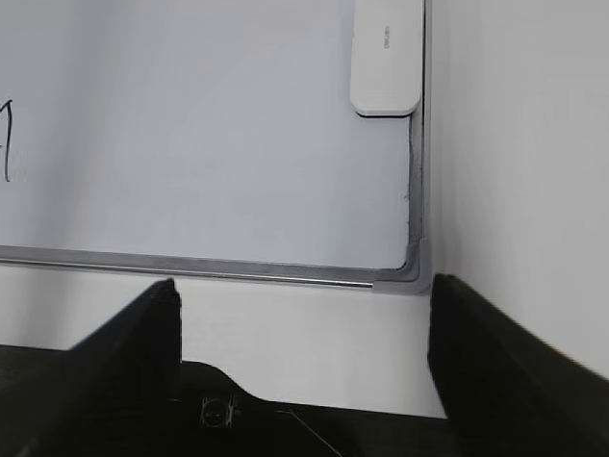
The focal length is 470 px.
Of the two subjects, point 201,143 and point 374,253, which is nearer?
point 374,253

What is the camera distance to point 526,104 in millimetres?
419

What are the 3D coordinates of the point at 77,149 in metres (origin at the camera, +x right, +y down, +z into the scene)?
(-0.227, -0.079, 0.473)

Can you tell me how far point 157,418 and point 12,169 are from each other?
468 millimetres

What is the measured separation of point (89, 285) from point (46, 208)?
0.091m

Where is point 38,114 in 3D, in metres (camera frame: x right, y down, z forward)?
(-0.275, -0.118, 0.491)

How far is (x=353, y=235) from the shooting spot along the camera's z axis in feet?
1.339

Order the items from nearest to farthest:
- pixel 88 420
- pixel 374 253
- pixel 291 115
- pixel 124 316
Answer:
pixel 88 420 < pixel 124 316 < pixel 374 253 < pixel 291 115

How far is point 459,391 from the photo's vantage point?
102 millimetres

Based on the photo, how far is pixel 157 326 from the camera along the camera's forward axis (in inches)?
4.09

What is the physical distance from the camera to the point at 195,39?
482 millimetres

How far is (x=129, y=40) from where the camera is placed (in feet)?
1.621

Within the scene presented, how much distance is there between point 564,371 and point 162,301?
80 millimetres

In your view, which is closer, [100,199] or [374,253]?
[374,253]

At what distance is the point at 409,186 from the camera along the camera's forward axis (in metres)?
0.409

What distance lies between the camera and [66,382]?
7.7 cm

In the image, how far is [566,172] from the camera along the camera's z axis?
0.400 m

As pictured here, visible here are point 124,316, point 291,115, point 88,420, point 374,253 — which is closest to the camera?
point 88,420

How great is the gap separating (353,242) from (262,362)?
12.7cm

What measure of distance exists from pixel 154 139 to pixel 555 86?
375mm

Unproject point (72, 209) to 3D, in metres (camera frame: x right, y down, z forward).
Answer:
(-0.223, -0.019, 0.458)

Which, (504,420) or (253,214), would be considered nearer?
(504,420)

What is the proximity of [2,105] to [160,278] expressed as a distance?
267 mm
